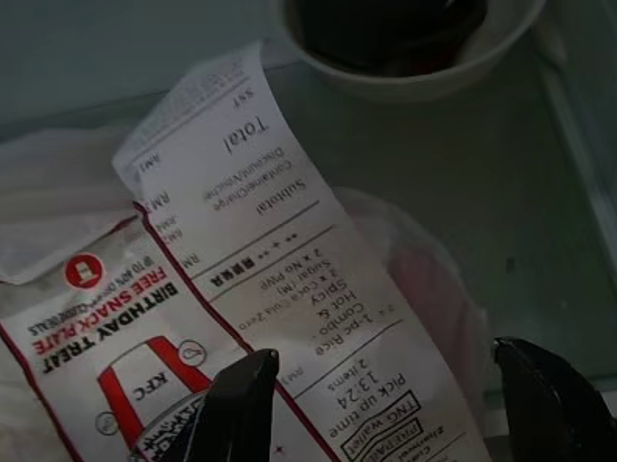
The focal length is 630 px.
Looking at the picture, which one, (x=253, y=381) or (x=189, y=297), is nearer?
(x=253, y=381)

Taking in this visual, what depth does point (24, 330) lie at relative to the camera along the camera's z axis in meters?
0.161

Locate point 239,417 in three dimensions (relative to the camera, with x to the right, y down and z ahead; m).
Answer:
(-0.009, 0.025, 0.086)

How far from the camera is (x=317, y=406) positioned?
17.3 cm

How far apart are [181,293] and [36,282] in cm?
3.7

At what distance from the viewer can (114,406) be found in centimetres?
16.8

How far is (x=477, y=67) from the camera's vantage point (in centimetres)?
33.2

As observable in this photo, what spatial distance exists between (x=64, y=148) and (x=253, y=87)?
76 millimetres

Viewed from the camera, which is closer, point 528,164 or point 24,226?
point 24,226

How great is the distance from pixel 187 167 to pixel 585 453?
0.119 metres

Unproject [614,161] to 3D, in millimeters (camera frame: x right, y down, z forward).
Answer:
(145, -33, 294)

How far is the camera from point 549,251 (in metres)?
0.304

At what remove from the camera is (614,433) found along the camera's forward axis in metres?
0.079

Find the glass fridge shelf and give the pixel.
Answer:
[566, 203]

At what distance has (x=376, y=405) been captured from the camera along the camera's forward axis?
0.176m

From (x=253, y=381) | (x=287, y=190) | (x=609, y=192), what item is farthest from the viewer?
(x=609, y=192)

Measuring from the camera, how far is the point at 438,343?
0.198 metres

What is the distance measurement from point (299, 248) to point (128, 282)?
4.8 cm
